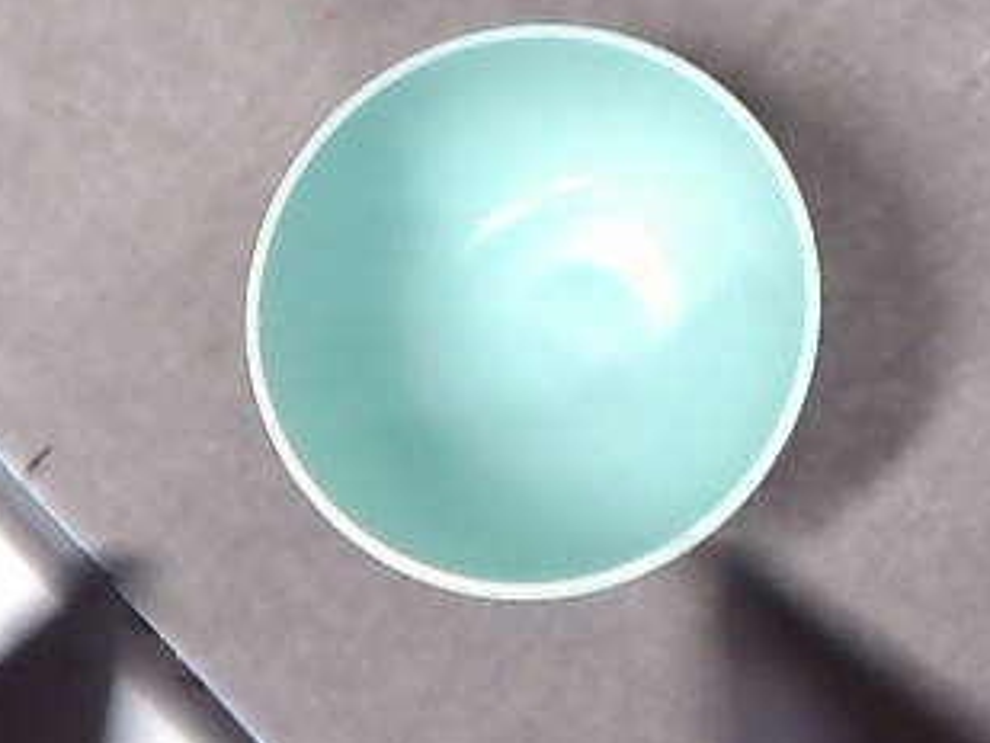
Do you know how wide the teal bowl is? 11.6 centimeters
